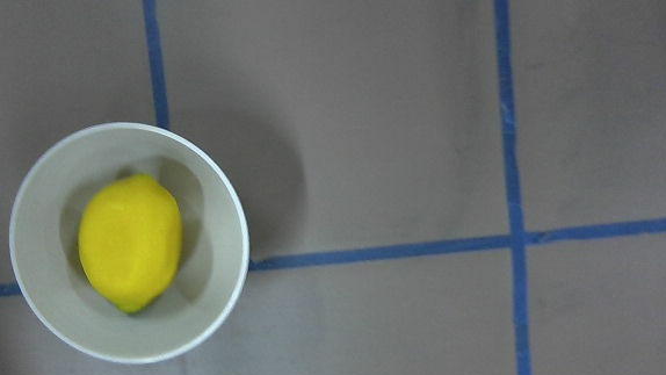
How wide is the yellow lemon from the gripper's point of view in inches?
~3.0 inches
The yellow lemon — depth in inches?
~13.4 inches
